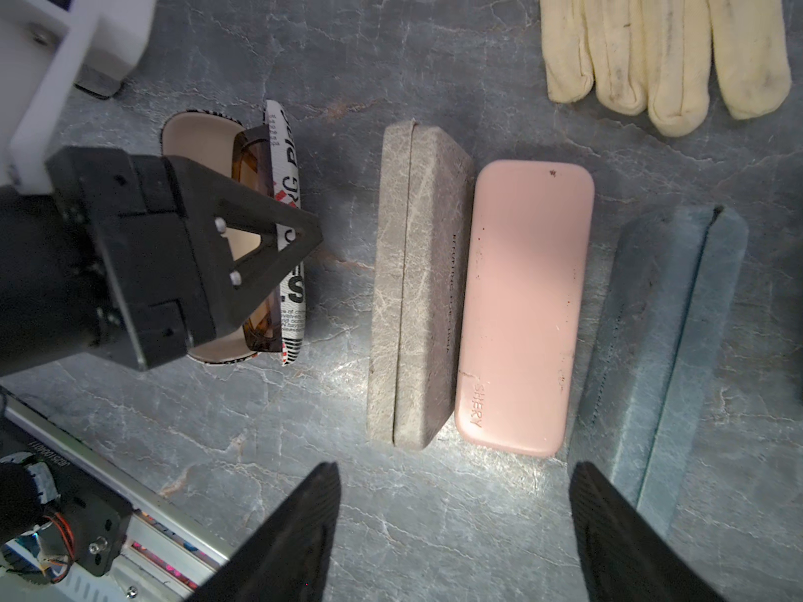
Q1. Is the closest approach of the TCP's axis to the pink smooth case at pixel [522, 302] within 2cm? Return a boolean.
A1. false

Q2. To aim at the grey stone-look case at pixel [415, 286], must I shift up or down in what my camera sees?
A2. up

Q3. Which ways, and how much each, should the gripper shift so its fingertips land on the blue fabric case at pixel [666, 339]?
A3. right 9.9cm; up 0.0cm; forward 6.9cm

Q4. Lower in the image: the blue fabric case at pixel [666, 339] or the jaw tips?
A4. the jaw tips

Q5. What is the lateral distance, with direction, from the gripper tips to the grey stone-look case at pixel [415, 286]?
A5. left 1.9cm

